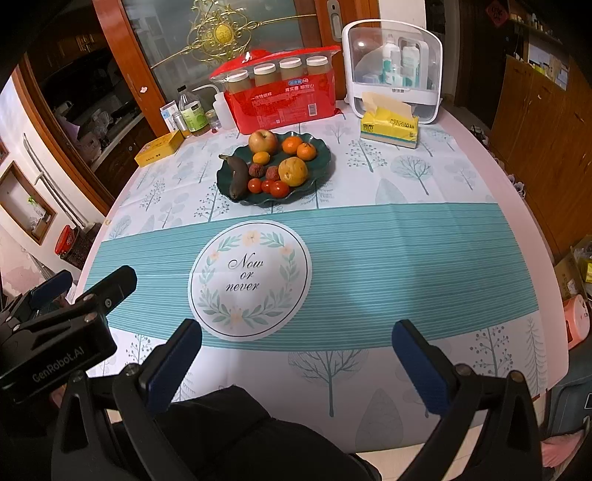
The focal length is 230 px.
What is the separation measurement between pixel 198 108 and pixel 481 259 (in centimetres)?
85.0

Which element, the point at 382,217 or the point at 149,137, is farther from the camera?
the point at 149,137

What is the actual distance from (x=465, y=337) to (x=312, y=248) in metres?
0.261

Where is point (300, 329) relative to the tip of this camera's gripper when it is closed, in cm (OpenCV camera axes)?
(0.3, 6.0, 15.1)

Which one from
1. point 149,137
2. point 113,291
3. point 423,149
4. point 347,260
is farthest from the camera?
point 149,137

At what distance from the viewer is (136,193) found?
0.553 m

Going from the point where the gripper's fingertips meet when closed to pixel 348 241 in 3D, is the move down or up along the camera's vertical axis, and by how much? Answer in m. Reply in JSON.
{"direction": "up", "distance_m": 0.057}

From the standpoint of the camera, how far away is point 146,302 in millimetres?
341

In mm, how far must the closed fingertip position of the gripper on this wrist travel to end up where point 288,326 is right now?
166

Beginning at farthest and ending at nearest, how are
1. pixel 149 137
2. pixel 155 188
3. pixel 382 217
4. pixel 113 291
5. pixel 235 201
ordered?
pixel 149 137 → pixel 155 188 → pixel 235 201 → pixel 382 217 → pixel 113 291

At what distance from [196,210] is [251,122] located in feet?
0.972

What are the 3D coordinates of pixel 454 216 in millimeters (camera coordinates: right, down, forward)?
(275, -67, 323)

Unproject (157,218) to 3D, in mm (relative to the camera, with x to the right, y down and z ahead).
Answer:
(-327, -85, 456)

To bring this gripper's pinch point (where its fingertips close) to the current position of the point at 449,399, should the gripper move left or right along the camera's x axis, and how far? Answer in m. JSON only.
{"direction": "right", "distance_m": 0.052}

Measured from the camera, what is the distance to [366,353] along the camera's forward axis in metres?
0.249

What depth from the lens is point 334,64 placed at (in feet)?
1.670

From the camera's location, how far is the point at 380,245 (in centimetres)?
32.3

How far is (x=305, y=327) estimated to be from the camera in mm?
280

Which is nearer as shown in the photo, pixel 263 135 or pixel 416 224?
pixel 416 224

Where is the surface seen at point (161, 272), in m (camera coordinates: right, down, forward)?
(-0.254, 0.034, 0.369)

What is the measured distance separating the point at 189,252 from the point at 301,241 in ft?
0.675

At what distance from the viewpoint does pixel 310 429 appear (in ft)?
0.683

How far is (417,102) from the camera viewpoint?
421 mm

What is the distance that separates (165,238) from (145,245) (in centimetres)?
6.1

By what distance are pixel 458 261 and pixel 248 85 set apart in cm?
58.8

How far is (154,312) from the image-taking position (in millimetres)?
329

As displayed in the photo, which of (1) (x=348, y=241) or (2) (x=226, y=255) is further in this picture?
(2) (x=226, y=255)
